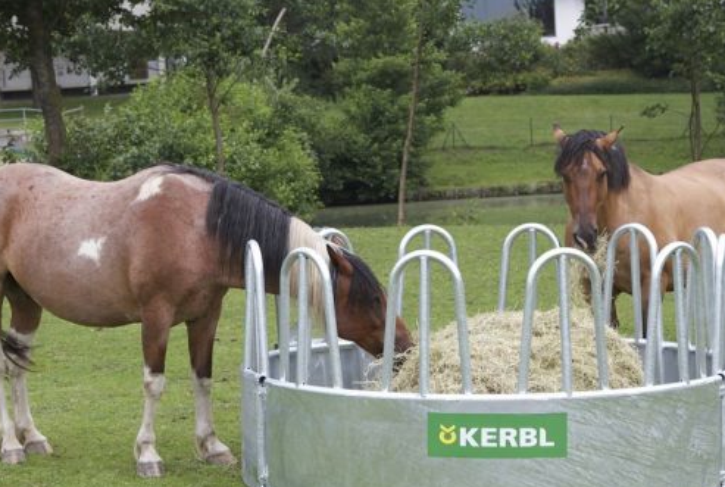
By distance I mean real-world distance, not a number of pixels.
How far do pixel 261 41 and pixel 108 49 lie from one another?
266 cm

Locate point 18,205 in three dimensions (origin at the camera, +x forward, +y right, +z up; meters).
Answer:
(8.66, -2.17, 0.24)

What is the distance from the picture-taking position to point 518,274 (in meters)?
15.6

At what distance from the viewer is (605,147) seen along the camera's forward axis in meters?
9.28

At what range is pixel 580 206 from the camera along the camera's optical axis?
29.7 feet

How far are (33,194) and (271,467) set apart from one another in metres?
2.51

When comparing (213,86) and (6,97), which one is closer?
(213,86)

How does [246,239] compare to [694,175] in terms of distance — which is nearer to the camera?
[246,239]

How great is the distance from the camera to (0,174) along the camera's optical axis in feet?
29.0

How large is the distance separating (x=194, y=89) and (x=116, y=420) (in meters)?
17.5

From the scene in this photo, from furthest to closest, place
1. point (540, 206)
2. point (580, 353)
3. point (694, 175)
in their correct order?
1. point (540, 206)
2. point (694, 175)
3. point (580, 353)

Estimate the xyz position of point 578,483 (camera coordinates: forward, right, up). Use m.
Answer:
(6.76, 1.06, -1.18)

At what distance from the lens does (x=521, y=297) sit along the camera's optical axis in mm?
14347

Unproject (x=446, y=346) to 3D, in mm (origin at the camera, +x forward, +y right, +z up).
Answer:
(7727, 471, -578)

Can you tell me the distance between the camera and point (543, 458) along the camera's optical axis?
6727mm

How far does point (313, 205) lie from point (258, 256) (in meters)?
20.5

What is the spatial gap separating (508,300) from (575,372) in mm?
6524

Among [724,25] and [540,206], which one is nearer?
[724,25]

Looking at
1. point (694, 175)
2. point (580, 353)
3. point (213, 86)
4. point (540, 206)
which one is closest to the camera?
point (580, 353)

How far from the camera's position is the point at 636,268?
838 cm

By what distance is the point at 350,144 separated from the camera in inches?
1330

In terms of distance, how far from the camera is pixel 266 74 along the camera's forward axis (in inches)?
1087

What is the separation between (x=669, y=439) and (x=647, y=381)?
307mm
